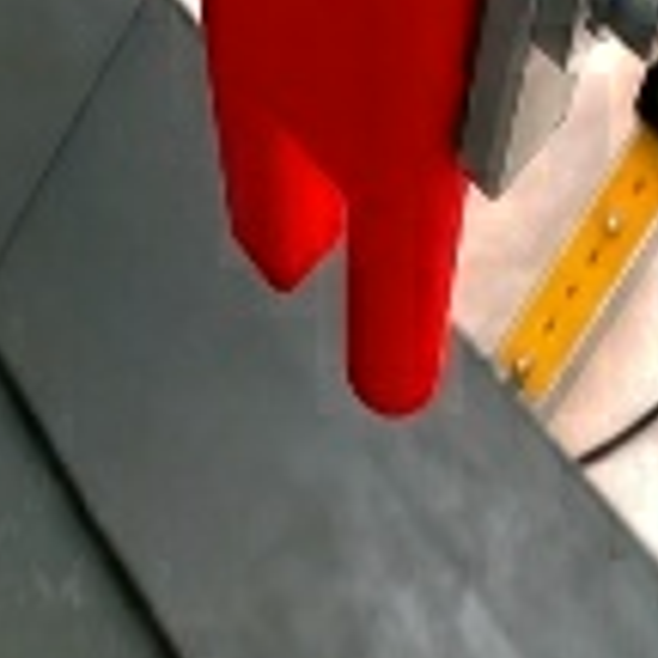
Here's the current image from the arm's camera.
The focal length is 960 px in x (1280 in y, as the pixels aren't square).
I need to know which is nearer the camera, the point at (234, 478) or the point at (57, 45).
The point at (234, 478)
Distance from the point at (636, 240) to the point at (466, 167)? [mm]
443 mm
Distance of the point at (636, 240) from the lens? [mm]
544 mm
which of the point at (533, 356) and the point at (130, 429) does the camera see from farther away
The point at (533, 356)
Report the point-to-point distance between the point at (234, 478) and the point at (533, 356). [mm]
196 mm
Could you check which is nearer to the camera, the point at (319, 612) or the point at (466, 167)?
The point at (466, 167)
